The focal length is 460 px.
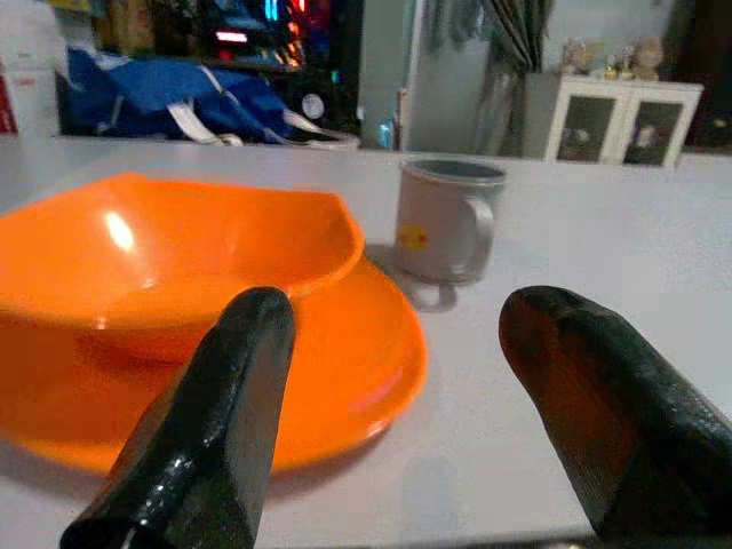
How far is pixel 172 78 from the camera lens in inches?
32.55

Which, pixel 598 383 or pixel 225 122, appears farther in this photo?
pixel 225 122

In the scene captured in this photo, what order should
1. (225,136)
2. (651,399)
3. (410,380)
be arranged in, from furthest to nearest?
(225,136) → (410,380) → (651,399)

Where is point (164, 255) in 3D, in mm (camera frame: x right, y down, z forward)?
(-128, -8, 294)

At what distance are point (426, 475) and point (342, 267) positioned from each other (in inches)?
3.62

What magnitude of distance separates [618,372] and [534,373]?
0.085 ft

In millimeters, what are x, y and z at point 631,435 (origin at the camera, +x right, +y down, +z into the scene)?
(36, 22, 62)

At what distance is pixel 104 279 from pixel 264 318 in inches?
8.93

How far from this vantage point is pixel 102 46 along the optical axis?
106.2 centimetres

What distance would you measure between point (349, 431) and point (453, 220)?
187 millimetres

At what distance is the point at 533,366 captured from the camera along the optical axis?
0.092 meters

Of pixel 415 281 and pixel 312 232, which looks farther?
pixel 415 281

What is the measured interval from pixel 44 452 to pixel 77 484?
1.6cm

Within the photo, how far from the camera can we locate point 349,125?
112.7 cm

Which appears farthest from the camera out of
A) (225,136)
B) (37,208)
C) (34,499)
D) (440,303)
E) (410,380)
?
(225,136)

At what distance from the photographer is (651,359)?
0.068 m

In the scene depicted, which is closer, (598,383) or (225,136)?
(598,383)

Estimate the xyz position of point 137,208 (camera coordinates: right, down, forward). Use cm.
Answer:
(-14.6, -3.8, 29.6)

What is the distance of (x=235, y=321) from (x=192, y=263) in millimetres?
239

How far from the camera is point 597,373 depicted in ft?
0.228

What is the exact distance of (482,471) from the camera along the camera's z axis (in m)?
0.185

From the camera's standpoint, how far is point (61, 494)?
6.26 inches

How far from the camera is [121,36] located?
1.077 metres
